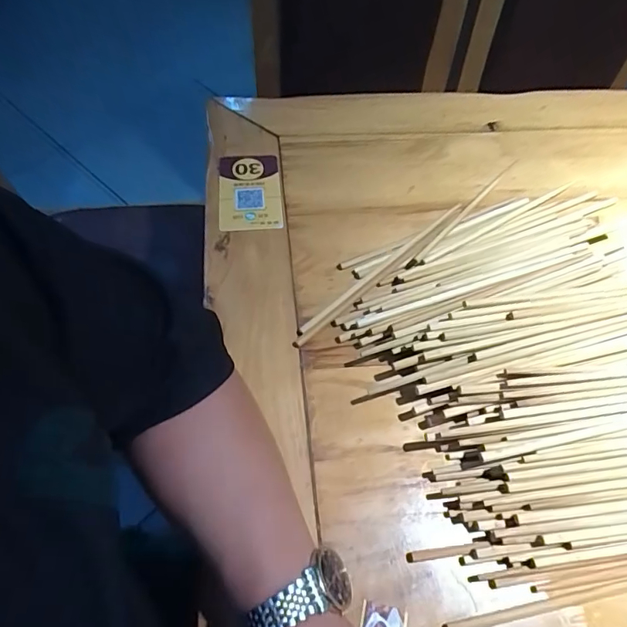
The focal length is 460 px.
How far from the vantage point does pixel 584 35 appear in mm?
1051

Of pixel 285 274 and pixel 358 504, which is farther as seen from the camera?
pixel 285 274

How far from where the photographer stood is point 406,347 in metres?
0.41

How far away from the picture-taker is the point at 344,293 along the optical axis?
0.45 meters

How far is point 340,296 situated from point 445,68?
0.87 metres

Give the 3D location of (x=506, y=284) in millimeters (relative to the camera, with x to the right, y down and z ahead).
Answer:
(188, -28, 446)

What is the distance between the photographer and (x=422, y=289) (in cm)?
44.5

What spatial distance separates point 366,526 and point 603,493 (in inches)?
7.16

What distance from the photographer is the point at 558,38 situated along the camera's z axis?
1049 millimetres

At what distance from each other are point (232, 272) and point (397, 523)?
27.5 centimetres

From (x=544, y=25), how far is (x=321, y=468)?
1109 mm

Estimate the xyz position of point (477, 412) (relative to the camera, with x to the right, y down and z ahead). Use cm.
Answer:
(13.6, 8.2, 38.1)

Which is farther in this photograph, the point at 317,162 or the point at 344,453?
the point at 317,162

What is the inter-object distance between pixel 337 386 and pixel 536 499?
0.579 feet

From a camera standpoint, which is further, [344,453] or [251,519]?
[344,453]

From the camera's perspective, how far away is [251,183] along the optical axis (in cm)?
52.6

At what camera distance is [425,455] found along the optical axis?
1.248ft

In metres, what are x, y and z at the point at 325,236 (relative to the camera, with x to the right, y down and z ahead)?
(0.013, -0.083, 0.498)

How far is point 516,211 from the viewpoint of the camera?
526 millimetres

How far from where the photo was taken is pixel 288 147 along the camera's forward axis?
56.1cm

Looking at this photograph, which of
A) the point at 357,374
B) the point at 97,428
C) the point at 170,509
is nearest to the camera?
the point at 97,428

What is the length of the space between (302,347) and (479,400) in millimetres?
159

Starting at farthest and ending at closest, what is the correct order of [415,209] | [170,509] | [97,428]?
[415,209]
[170,509]
[97,428]
